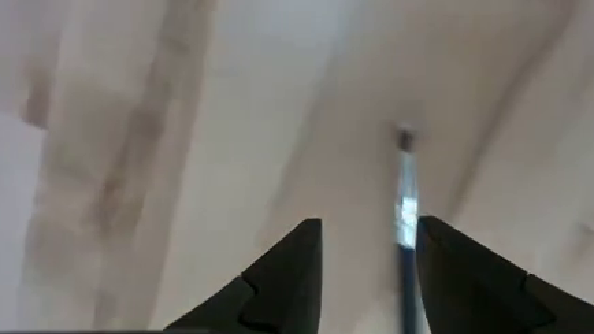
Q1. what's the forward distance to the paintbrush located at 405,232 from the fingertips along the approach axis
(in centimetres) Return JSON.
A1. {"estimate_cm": 3.8}

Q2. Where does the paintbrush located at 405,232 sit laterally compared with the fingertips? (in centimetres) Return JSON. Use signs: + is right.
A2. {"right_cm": 1.2}

